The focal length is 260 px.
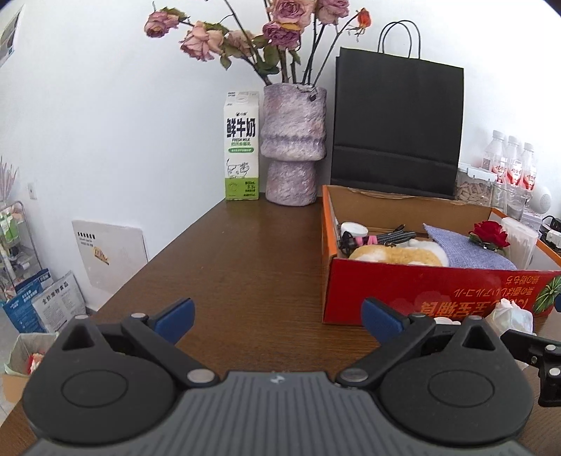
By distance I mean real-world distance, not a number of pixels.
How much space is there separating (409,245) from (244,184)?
366mm

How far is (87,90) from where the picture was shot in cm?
61.0

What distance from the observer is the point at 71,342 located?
64 millimetres

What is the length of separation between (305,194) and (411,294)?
0.354 metres

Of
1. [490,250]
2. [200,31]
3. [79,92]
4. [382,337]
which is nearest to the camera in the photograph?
[382,337]

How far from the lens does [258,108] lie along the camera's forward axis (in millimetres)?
483

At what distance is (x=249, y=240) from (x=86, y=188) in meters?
0.791

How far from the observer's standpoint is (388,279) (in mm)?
194

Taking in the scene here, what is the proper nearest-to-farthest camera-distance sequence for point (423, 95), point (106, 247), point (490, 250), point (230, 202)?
point (490, 250), point (423, 95), point (230, 202), point (106, 247)

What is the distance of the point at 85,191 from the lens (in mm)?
776

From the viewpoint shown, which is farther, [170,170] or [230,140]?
[170,170]

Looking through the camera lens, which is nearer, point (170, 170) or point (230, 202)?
point (230, 202)

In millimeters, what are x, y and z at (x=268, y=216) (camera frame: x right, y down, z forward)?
(-19, -33, 474)

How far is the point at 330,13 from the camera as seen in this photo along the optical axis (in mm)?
308

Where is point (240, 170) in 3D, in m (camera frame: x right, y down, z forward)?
(-0.080, -0.134, 0.531)

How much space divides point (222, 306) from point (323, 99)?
1.352 ft

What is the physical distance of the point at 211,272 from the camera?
304 mm

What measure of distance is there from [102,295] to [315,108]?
116.4 centimetres

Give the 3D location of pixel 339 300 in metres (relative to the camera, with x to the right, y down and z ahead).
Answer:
(0.051, 0.055, 0.211)

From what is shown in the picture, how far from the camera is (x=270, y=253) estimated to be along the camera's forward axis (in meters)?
0.347

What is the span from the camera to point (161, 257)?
1.087 feet

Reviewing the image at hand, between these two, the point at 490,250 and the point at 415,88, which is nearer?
the point at 490,250

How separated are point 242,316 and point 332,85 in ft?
1.675
